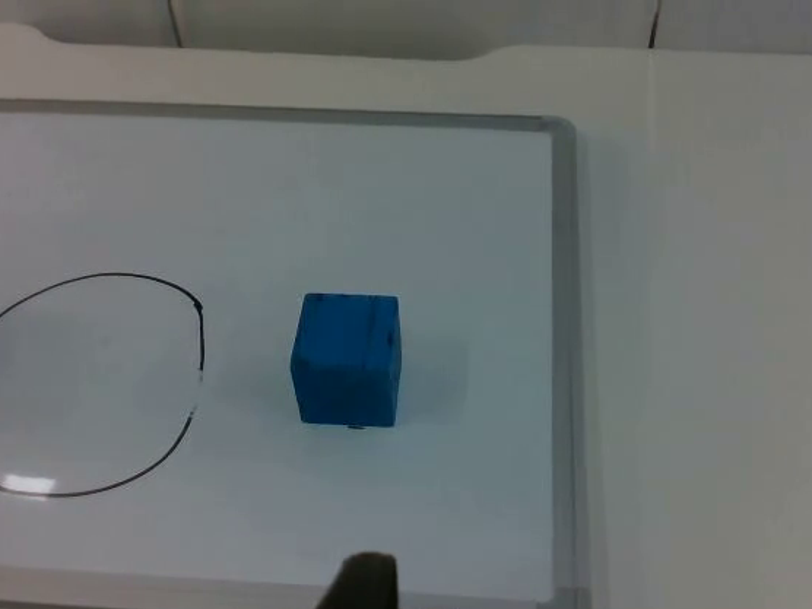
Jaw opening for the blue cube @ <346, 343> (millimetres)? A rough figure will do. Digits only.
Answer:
56
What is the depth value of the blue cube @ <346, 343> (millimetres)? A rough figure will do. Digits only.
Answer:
441
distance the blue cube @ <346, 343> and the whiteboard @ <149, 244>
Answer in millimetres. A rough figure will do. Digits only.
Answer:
200
